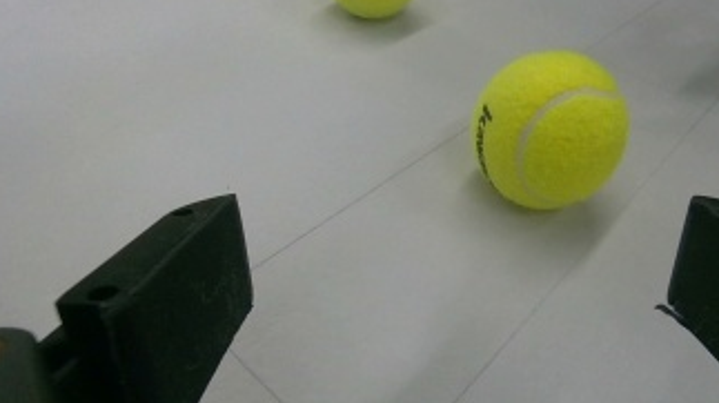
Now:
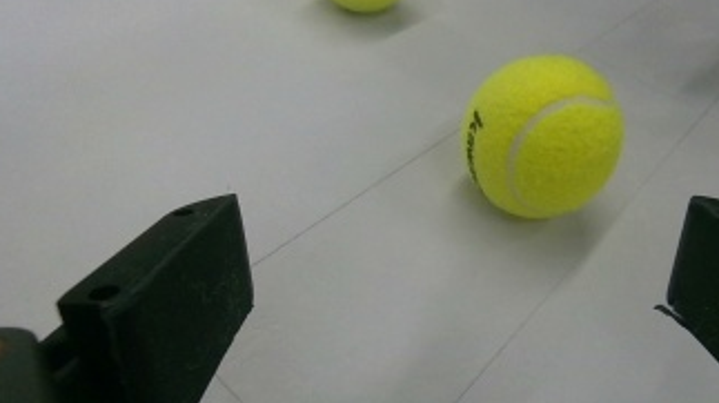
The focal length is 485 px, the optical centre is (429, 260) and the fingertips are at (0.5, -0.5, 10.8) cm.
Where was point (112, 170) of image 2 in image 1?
[125, 170]
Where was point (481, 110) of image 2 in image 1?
[490, 103]
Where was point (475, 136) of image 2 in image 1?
[484, 130]
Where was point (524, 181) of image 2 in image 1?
[533, 171]
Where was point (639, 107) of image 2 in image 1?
[643, 106]
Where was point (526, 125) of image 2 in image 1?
[534, 117]
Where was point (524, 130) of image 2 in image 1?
[533, 121]
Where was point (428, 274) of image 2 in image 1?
[440, 264]
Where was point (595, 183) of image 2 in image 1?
[603, 172]
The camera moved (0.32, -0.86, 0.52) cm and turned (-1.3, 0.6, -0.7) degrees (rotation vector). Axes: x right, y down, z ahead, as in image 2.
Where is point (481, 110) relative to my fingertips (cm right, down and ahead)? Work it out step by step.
In image 1: (490, 103)
Lens distortion: small
Without the rotation = (490, 103) rotated by (1.3, -0.6, 0.7) degrees = (487, 92)
Parallax in y = 92 - 110 = -18 px
Pixels from centre = 92 - 260 = -168 px
Depth = (focal length * move down - pixels from centre * move ahead) / parallax = (485 * (-0.86) - (-168) * 0.52) / (-18) = (-417.1 - (-87.36)) / (-18) = -329.74 / (-18) = 18.3 cm
Right of the camera = (x - centre x) * depth / focal length = (481 - 429) * 18.3 / 485 = 2.0 cm
Down from the camera = (y - centre y) * depth / focal length = (110 - 260) * 18.3 / 485 = -5.7 cm
From the fingertips = (right, down, depth) - fingertips = (2.0, -5.7, 18.3) - (0.5, -0.5, 10.8) = (1.5, -5.2, 7.5) cm
Would the fingertips close on that exact spot? no
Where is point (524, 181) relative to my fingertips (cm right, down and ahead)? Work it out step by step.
In image 1: (533, 171)
Lens distortion: small
Without the rotation = (533, 171) rotated by (1.3, -0.6, 0.7) degrees = (529, 161)
Parallax in y = 161 - 181 = -20 px
Pixels from centre = 161 - 260 = -99 px
Depth = (focal length * move down - pixels from centre * move ahead) / parallax = (485 * (-0.86) - (-99) * 0.52) / (-20) = (-417.1 - (-51.48)) / (-20) = -365.62 / (-20) = 18.3 cm
Right of the camera = (x - centre x) * depth / focal length = (524 - 429) * 18.3 / 485 = 3.6 cm
Down from the camera = (y - centre y) * depth / focal length = (181 - 260) * 18.3 / 485 = -3.0 cm
From the fingertips = (right, down, depth) - fingertips = (3.6, -3.0, 18.3) - (0.5, -0.5, 10.8) = (3.1, -2.5, 7.5) cm
Would the fingertips close on that exact spot? no
